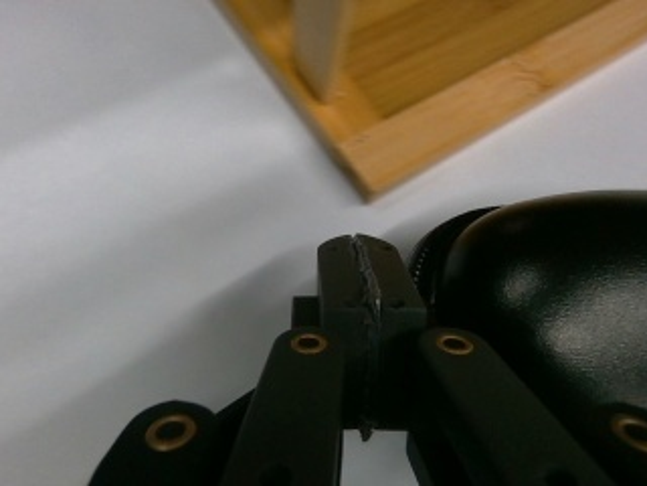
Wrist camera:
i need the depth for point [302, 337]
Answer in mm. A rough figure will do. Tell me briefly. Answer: 73 mm or so.
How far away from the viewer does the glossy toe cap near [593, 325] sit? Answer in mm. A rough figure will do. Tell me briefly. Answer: About 82 mm.
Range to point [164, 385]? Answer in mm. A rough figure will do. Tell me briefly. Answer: Close to 125 mm.
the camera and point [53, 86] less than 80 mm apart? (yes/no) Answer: No
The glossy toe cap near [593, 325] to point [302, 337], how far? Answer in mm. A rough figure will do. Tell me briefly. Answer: Looks like 54 mm.
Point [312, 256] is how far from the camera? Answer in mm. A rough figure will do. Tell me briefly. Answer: Around 141 mm.
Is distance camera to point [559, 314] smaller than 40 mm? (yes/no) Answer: No
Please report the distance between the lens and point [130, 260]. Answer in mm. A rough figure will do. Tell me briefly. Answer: 136 mm or so.
